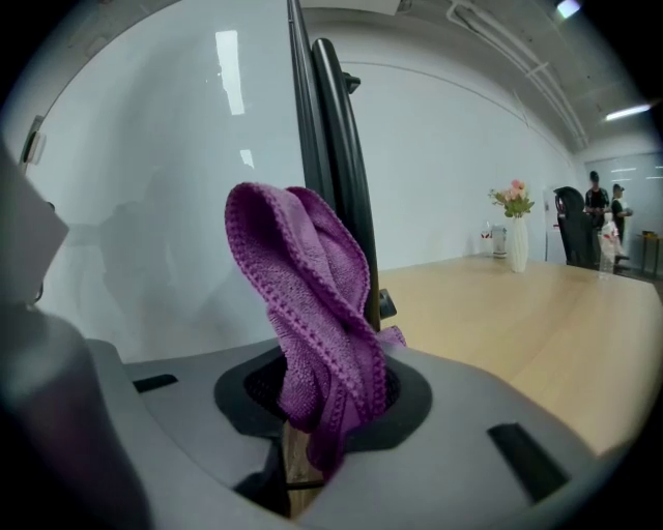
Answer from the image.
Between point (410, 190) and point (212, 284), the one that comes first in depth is point (212, 284).
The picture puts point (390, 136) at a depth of 27 inches.
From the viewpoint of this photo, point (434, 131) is 27 inches away.
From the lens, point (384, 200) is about 29 inches away.
